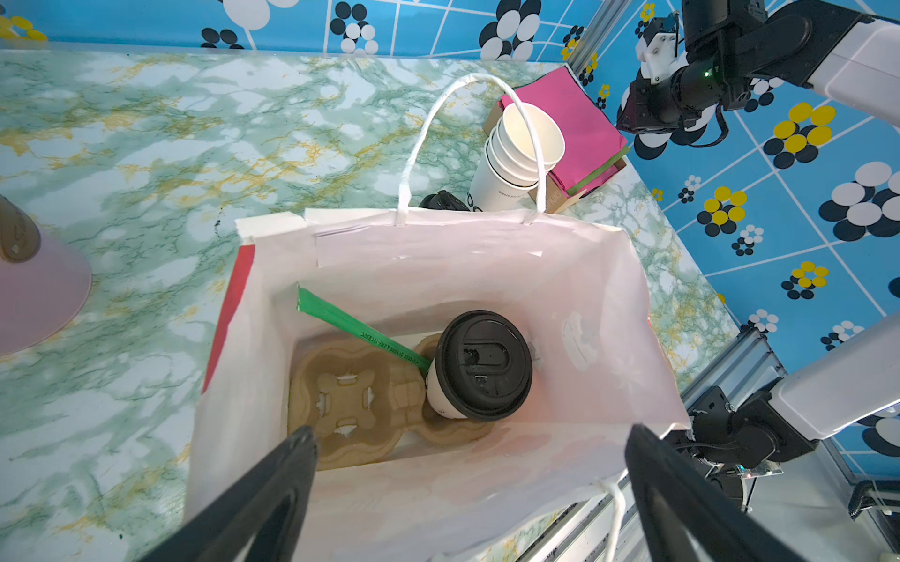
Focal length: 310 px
How far is the brown cup carrier from the fingertips along the camera's axes (x right, y up, z backward)? Express x, y, z in cm as the signed offset from the fingertips to it.
-12.6, -8.3, -24.1
How is the takeout coffee positioned relative to the gripper's fingertips? Answer with x, y, z in cm, where the camera axes are x right, y up, z backward.
0.9, -2.8, -16.3
Could you work out the 3D offset from the gripper's fingertips to the green wrapped straw? Three numbers please, in cm, along the camera axes: x right, y up, z backward.
-8.1, 0.1, -14.2
